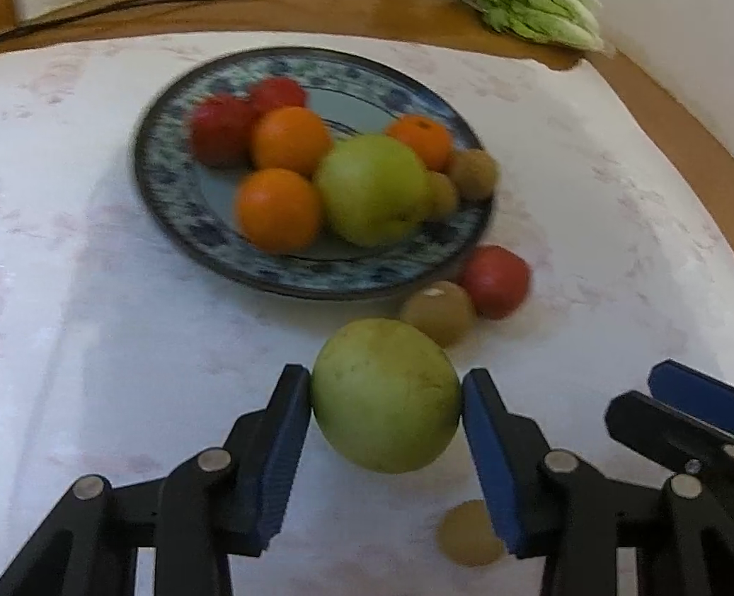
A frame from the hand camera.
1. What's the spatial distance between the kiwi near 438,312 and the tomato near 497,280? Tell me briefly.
About 3.0 cm.
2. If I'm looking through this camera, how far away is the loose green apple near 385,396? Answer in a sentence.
The camera is 10.7 cm from the loose green apple near 385,396.
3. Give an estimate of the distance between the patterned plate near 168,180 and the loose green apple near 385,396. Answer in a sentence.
I'd say 13.4 cm.
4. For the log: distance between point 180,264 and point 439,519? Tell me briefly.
Around 13.8 cm, point to point.
